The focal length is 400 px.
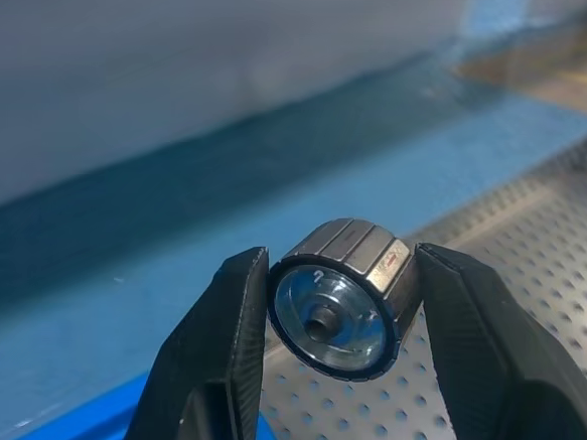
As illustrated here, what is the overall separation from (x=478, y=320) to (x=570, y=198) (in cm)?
37.5

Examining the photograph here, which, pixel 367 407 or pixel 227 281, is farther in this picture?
pixel 367 407

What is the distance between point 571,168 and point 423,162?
0.137 m

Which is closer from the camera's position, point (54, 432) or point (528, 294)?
point (54, 432)

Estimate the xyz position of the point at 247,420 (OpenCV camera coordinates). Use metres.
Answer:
(-0.008, 0.035, 0.068)

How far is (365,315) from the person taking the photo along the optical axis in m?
0.093

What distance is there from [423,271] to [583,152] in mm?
363

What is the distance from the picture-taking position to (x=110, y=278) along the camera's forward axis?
347 mm

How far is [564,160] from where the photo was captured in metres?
0.372

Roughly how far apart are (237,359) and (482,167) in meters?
0.401

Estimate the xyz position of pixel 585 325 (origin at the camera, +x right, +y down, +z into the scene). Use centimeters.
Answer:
(19.7, 7.1, 25.9)

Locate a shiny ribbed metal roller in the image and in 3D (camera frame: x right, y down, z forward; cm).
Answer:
[341, 301], at (1.2, 2.0, 9.5)

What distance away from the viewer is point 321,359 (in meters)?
0.105

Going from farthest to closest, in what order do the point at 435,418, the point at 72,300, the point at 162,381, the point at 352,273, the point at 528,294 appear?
the point at 72,300
the point at 528,294
the point at 435,418
the point at 352,273
the point at 162,381

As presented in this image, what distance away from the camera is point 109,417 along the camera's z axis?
0.166m

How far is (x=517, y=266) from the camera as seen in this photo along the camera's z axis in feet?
1.007

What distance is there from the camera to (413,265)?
0.102 metres

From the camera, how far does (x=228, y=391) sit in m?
0.061
